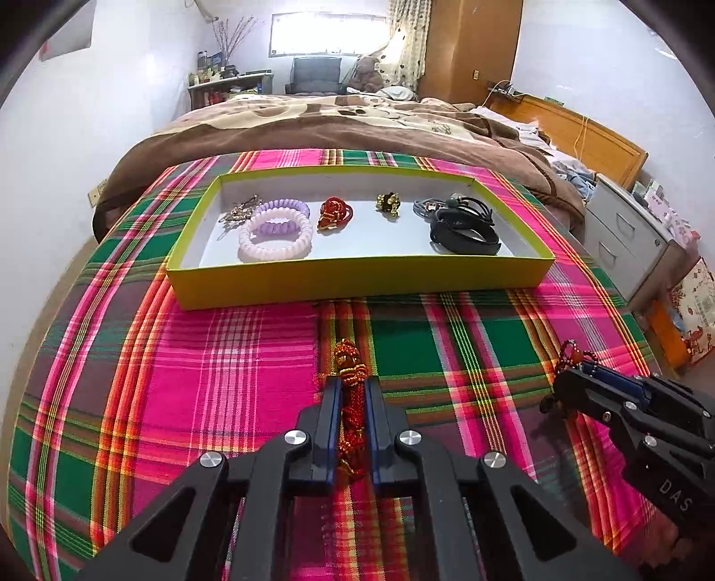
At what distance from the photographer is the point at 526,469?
0.348ft

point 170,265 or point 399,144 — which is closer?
point 170,265

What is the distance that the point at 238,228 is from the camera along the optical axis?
0.214 meters

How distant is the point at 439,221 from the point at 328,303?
11.6 centimetres

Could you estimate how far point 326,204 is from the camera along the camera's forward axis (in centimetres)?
22.2

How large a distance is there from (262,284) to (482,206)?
0.227 meters

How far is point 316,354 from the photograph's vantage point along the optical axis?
14.4 cm

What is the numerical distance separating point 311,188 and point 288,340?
0.172 m

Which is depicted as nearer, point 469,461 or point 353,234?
point 469,461

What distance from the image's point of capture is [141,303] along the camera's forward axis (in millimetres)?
152

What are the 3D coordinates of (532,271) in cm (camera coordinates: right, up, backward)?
(14.0, 3.2, -18.2)

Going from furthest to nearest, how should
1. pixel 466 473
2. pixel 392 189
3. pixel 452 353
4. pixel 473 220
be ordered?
1. pixel 392 189
2. pixel 473 220
3. pixel 452 353
4. pixel 466 473

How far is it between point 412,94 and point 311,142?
2.216 m

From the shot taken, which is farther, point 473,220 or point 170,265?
point 473,220

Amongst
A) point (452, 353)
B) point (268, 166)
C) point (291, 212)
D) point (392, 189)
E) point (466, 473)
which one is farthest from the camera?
point (268, 166)

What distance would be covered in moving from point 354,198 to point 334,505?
0.254 meters

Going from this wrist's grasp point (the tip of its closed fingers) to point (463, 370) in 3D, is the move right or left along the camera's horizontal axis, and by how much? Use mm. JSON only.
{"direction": "right", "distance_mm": 62}

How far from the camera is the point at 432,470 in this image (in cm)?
6.3

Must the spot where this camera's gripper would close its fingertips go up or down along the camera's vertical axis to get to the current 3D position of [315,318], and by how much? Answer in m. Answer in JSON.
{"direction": "up", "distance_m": 0.031}

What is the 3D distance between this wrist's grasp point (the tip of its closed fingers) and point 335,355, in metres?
0.017

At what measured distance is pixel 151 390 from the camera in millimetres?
116

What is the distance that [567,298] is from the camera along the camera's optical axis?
7.87 inches

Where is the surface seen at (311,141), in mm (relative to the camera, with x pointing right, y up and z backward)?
(-114, 454, -620)

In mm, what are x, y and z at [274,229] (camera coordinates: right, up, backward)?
(-63, 66, -203)

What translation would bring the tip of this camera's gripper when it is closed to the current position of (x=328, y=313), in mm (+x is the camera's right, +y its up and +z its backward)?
(-15, 34, -33)

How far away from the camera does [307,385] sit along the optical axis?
0.435ft

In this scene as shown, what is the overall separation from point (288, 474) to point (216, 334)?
106mm
